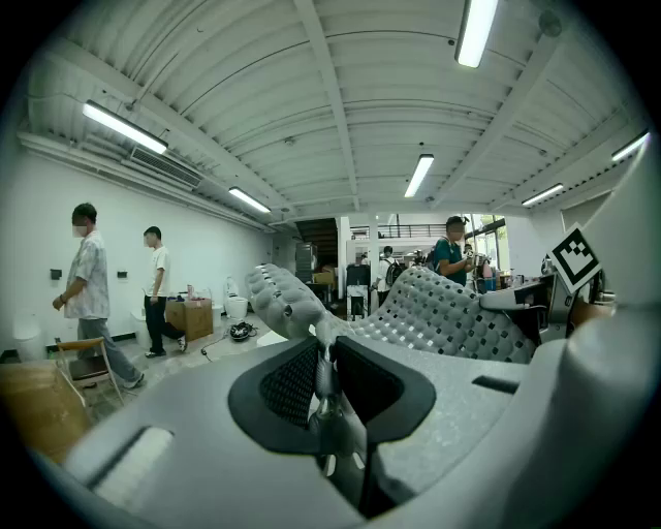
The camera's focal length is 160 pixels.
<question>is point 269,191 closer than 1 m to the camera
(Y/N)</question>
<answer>N</answer>
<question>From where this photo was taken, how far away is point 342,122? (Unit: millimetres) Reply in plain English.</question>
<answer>From the viewpoint of this photo, point 342,122 is 1293 mm away.</answer>
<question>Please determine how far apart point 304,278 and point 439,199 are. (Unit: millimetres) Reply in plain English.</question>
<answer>From point 304,278 to point 439,199 it is 3902 mm.</answer>
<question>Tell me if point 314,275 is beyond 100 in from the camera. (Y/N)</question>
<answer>Y</answer>
